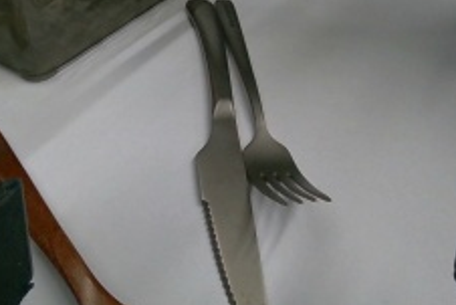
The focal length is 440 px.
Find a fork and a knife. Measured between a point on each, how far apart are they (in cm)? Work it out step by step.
Fork: pixel (277, 178), depth ≈ 19.1 cm
Knife: pixel (222, 180), depth ≈ 18.7 cm
Difference across the image ≈ 2.4 cm
Depth difference = 19.1 - 18.7 = 0.4 cm
Distance = sqrt(difference across the image^2 + depth difference^2) = sqrt(2.4^2 + 0.4^2) = 2.4 cm
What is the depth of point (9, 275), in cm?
7.5
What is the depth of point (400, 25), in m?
0.301
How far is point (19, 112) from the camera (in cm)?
20.9
